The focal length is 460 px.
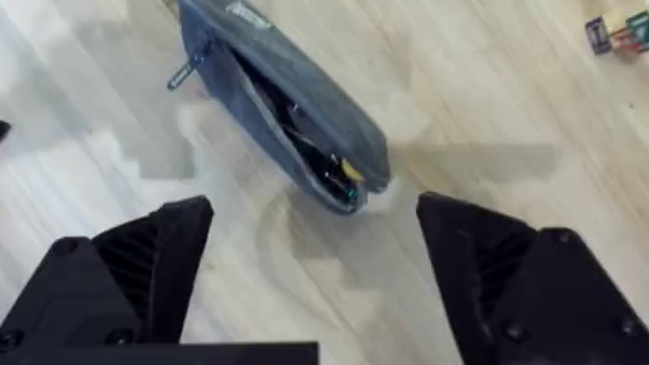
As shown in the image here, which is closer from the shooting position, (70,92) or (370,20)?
(370,20)

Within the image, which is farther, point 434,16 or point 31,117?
point 31,117

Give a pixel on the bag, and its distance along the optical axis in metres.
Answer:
[280, 89], 0.349 metres

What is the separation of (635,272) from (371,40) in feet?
1.040

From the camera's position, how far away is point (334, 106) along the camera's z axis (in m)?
0.369

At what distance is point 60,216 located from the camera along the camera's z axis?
46.1 centimetres

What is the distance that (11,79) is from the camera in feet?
1.488

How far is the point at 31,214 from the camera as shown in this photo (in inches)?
18.24

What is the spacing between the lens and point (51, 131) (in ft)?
1.490

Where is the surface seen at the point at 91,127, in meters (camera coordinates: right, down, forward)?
(-0.234, -0.055, 0.450)

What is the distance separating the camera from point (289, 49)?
394 mm

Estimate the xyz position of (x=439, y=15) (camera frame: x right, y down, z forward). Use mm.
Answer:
(104, -152, 414)

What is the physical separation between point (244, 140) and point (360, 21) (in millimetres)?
156

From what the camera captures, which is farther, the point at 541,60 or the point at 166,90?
the point at 166,90

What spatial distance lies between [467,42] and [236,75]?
0.212 meters

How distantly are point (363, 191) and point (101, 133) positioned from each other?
267 mm

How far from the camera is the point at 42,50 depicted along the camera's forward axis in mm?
449

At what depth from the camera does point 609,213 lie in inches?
16.36
